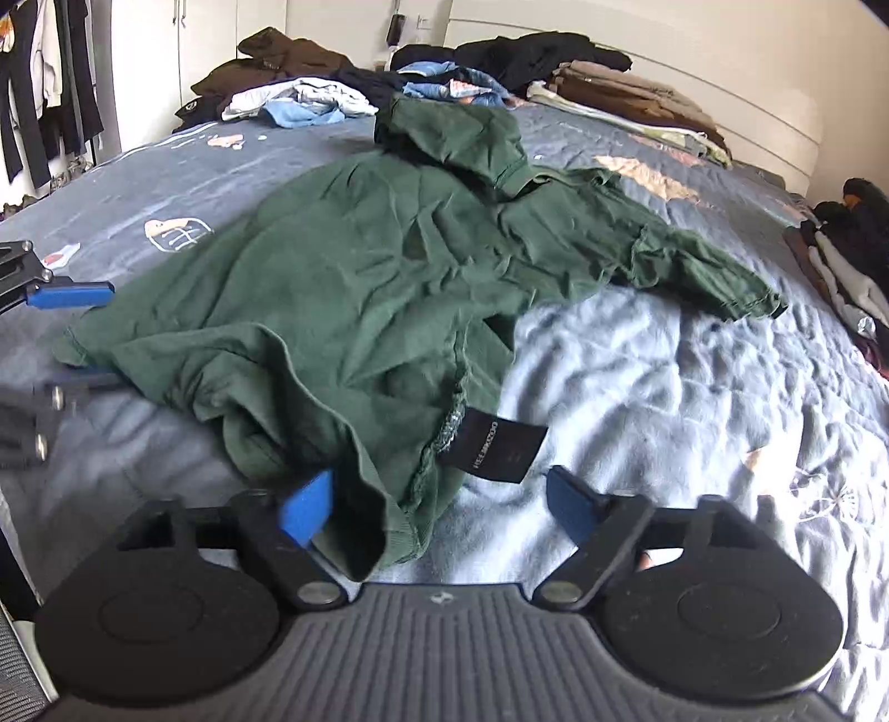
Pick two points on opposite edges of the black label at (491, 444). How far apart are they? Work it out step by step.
Actual span ≈ 2.5 cm
Opposite edges: (483, 479), (499, 417)
Span in pixels = √((499 - 483)² + (479 - 417)²) = 64 px
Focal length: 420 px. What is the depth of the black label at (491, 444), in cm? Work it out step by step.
Distance = focal length · actual span / span in pixels = 420 · 2.5 / 64 = 16.4 cm
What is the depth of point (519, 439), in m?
0.153
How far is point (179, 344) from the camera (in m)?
0.172
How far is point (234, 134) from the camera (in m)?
0.588
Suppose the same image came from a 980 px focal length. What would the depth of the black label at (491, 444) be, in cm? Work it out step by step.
Distance = focal length · actual span / span in pixels = 980 · 2.5 / 64 = 38.3 cm
